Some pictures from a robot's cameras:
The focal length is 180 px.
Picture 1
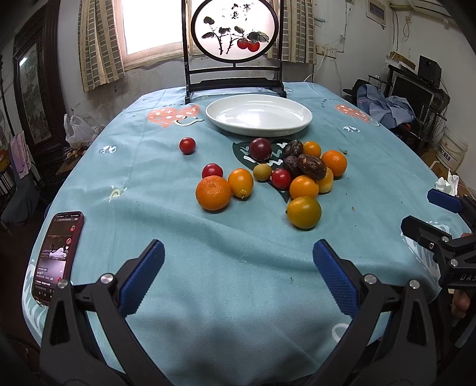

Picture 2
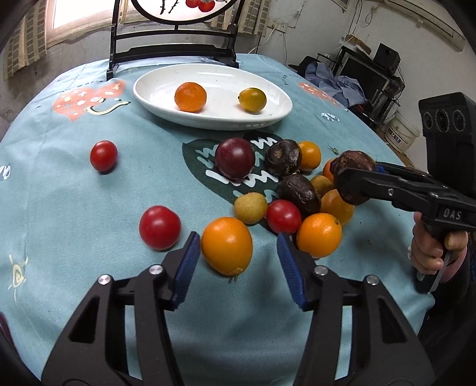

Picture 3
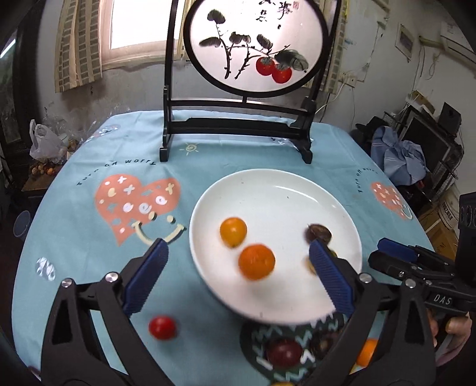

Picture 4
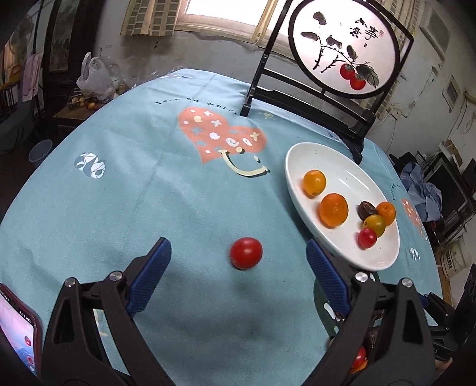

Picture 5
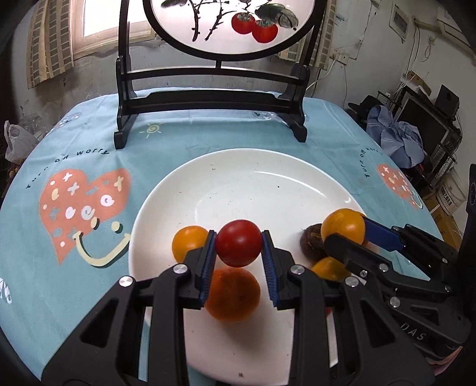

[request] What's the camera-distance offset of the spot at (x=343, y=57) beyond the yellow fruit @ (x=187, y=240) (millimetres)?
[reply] 650
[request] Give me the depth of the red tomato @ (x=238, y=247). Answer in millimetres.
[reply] 102
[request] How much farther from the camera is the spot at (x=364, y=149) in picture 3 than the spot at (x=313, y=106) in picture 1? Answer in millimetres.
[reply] 528
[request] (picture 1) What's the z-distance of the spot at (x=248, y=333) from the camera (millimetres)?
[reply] 120
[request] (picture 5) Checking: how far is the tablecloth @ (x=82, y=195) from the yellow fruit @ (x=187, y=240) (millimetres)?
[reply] 163
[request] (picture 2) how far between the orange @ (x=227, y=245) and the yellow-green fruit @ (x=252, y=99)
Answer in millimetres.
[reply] 215
